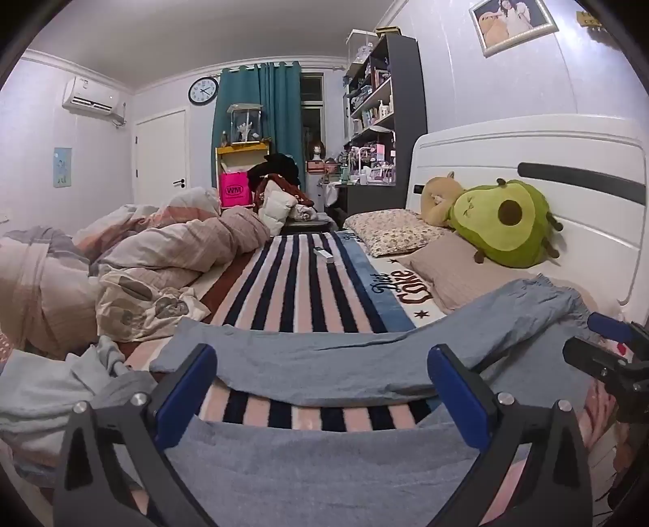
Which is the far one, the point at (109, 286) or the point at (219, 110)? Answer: the point at (219, 110)
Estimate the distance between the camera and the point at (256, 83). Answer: around 2.30 metres
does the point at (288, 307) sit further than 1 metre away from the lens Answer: no
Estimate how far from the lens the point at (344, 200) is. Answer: around 1.63 metres
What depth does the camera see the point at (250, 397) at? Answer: around 0.34 metres
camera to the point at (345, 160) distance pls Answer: around 2.62 metres
